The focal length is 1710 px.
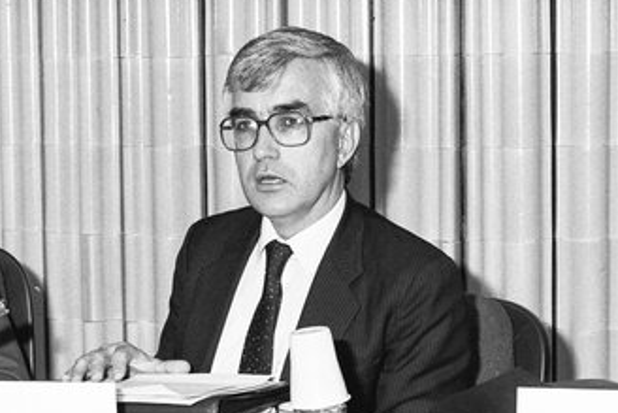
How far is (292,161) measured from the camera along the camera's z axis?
2.90 meters

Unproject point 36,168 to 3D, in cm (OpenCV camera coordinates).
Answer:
(-65, -9, 408)

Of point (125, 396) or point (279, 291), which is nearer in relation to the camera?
point (125, 396)

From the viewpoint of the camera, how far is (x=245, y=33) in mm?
3965

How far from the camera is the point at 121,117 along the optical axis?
404 centimetres

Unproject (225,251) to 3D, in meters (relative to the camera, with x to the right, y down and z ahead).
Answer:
(-0.15, 0.08, 3.09)

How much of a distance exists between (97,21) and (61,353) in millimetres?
802

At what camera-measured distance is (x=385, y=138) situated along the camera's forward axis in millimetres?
3913

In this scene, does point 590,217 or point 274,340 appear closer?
point 274,340

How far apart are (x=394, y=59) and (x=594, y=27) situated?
454mm

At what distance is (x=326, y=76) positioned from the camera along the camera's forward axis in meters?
2.93

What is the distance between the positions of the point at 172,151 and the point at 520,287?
0.87m

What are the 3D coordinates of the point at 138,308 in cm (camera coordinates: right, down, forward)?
(-41, 24, 408)

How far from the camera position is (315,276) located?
9.56 ft

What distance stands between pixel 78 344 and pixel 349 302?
142 cm

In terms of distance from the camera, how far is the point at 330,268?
2.90 m

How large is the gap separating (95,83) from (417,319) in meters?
1.44

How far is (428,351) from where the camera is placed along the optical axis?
2838 millimetres

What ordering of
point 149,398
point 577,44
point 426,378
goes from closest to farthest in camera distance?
point 149,398 → point 426,378 → point 577,44

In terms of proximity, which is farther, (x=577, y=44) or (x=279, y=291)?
(x=577, y=44)

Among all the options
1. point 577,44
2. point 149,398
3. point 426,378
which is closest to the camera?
point 149,398

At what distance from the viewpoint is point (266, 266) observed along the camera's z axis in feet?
9.81

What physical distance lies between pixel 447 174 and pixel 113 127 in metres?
0.79
